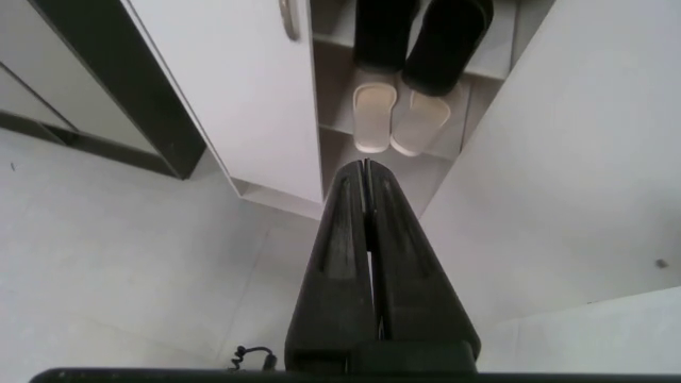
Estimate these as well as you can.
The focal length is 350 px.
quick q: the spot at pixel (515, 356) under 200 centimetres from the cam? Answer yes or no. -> yes
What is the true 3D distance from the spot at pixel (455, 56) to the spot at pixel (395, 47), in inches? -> 3.4 inches
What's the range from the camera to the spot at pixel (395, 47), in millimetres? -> 491 millimetres
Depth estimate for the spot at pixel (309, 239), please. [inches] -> 37.0 inches
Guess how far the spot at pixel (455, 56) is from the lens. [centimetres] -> 46.7 centimetres
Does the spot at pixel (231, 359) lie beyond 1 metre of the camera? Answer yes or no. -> no
